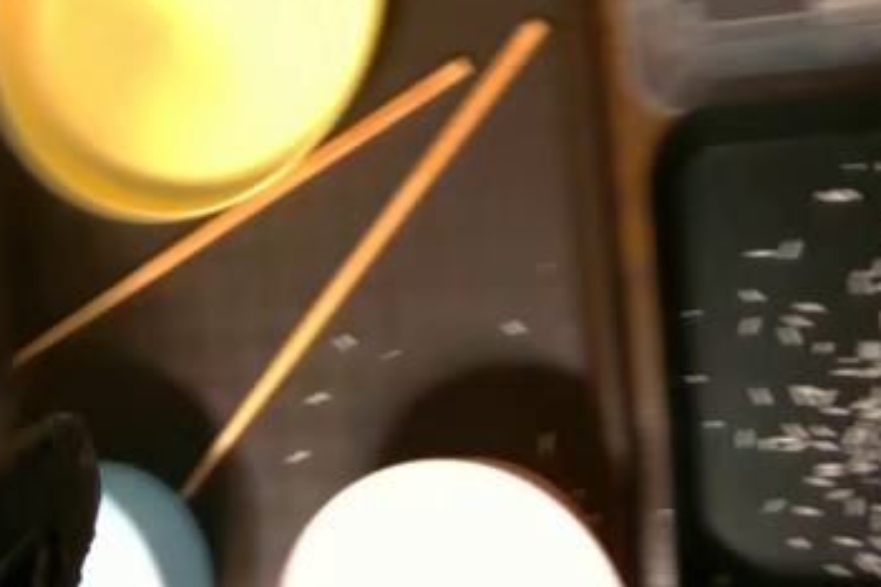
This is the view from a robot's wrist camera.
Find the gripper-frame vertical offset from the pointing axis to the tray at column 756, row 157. 39 mm down
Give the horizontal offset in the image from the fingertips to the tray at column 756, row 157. 95 mm right
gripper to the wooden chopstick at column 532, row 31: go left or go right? right
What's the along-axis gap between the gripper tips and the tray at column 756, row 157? 201 mm
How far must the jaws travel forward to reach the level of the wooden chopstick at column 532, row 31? 241 mm
